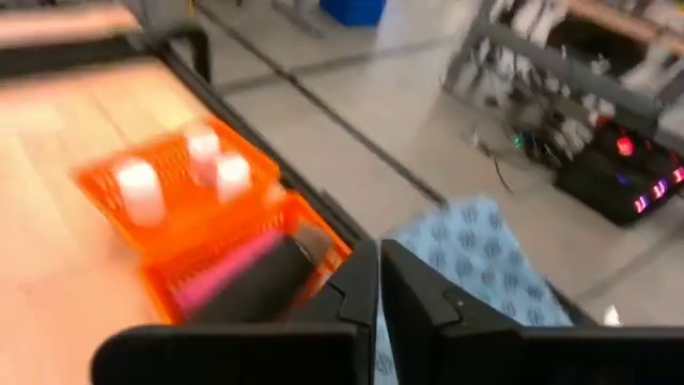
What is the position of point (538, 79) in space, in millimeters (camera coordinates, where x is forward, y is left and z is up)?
(2501, -1405, 844)

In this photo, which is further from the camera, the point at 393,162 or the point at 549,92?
the point at 549,92

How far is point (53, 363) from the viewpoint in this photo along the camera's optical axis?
0.799 ft

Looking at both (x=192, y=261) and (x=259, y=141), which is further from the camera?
(x=259, y=141)

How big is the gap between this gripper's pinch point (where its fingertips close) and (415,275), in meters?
0.03

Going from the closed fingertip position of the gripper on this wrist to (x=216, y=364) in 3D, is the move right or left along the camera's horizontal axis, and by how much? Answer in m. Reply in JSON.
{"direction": "left", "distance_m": 0.024}

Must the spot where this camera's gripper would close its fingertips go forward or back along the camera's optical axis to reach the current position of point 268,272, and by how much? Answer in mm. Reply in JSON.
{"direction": "forward", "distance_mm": 136}

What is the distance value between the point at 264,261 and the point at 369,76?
2.48 m

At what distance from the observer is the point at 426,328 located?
63mm

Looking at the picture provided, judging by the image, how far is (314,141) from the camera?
1.88m

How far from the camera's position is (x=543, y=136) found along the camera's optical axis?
7.665ft

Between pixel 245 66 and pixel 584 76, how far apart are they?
83.63 inches

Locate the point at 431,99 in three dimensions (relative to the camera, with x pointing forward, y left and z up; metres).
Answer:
(2.517, -0.629, 0.696)

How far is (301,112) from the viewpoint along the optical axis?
204.7 centimetres

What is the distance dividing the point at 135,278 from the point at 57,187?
0.450ft

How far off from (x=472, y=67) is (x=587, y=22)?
0.89m

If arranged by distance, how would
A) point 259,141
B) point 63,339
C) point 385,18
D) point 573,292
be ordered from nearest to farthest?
point 63,339, point 259,141, point 573,292, point 385,18

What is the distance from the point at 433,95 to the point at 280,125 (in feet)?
4.14

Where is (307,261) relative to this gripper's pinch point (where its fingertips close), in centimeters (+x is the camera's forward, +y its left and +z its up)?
(15.1, 3.9, -3.1)

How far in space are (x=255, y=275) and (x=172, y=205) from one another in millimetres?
169

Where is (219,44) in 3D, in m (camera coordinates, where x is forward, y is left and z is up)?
(2.405, 0.873, 1.056)

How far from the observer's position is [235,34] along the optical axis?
255.6cm

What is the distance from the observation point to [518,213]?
1830 millimetres

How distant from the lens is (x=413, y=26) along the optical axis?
342.9 cm

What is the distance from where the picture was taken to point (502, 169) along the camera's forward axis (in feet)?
6.87

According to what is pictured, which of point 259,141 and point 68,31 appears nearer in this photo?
point 259,141

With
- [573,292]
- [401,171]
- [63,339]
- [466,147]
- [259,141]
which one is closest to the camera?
[63,339]
